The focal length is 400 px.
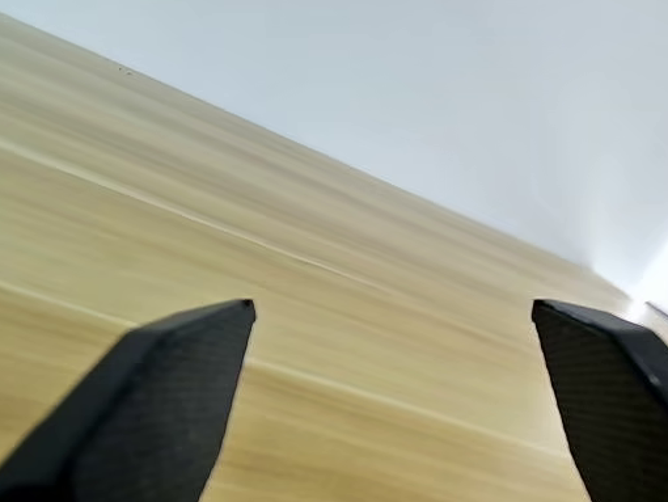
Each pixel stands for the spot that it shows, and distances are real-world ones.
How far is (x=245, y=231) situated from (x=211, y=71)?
0.301m

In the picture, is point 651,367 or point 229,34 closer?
point 651,367

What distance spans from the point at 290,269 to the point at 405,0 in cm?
38.2

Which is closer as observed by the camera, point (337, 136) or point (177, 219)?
point (177, 219)

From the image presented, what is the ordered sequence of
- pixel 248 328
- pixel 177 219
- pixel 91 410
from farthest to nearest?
1. pixel 177 219
2. pixel 248 328
3. pixel 91 410

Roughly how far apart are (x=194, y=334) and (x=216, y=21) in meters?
0.514

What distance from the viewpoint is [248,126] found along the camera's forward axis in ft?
1.722

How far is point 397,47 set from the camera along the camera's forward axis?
503mm

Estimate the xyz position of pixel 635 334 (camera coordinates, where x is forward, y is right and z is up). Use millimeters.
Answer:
(64, 51, -14)

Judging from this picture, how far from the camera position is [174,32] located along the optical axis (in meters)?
0.495

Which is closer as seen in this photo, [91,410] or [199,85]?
[91,410]

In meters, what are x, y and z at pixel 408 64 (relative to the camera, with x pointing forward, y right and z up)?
(0.512, 0.093, 0.232)

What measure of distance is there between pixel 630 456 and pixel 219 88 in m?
0.553

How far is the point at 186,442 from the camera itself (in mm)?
69

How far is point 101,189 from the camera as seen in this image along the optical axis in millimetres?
281

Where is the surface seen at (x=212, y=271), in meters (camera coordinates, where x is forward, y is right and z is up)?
(0.248, -0.074, -0.013)

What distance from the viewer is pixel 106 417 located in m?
0.052

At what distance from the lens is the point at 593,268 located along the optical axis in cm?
64.9

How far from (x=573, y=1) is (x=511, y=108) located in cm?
13.6

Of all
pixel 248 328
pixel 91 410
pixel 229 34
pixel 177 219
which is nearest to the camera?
pixel 91 410

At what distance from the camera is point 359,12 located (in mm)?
487

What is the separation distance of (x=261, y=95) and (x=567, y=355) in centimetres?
51.7

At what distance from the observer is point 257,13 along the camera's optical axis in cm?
48.6
